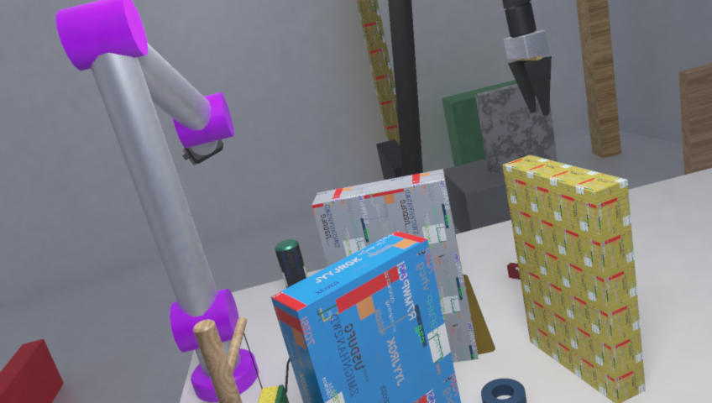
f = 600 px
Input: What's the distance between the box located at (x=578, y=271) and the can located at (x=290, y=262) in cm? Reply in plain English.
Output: The distance is about 65.9 centimeters.
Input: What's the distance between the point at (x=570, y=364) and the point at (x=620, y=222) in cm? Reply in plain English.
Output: The distance is about 26.9 centimeters.
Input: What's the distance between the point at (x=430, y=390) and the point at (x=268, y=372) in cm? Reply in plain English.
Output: The distance is about 41.2 centimeters.
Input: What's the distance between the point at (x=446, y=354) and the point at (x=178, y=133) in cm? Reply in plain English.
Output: The distance is about 67.3 centimeters.
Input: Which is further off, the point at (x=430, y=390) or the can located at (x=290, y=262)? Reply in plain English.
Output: The can located at (x=290, y=262).
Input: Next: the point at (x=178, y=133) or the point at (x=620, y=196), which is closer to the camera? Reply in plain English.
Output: The point at (x=620, y=196), I think.
